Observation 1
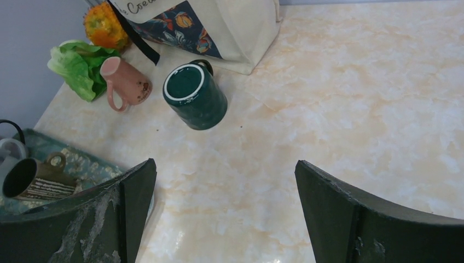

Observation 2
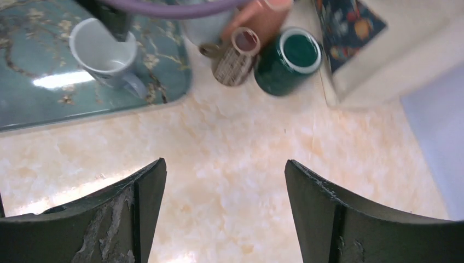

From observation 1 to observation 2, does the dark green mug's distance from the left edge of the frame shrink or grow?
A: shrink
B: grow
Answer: B
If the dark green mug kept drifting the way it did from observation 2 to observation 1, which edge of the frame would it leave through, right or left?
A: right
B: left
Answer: B
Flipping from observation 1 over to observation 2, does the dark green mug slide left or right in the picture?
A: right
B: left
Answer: A
